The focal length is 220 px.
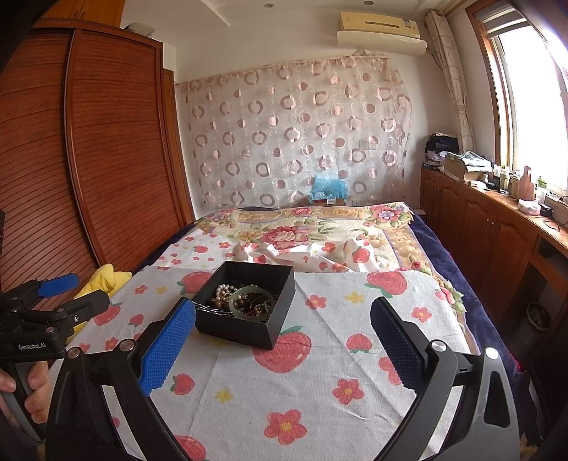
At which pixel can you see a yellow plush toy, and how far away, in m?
[103,279], 0.523 m

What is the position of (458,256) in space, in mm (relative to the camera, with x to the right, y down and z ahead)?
(1323, 133, 1257)

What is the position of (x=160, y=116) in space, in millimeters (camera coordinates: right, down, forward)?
(-770, -776, 1064)

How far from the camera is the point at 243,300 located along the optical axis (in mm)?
340

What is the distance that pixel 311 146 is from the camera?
1.94 metres

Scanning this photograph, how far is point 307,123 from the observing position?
183.2 centimetres

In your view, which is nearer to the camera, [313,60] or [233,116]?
[313,60]

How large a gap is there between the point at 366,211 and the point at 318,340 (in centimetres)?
121.9

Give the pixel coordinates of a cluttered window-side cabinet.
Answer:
(497, 227)

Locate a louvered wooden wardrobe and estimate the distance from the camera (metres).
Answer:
(117, 152), 0.793 metres

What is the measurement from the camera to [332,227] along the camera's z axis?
1.23 metres

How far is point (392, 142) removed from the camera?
1.73 metres

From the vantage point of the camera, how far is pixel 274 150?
198.6cm

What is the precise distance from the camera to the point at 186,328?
0.10m

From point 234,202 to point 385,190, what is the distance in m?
1.57

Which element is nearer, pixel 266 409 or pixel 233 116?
pixel 266 409

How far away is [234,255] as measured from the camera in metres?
1.06

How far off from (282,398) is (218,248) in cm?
98.2

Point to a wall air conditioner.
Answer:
[382,30]

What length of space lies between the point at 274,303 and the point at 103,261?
898 millimetres

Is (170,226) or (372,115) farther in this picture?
(372,115)
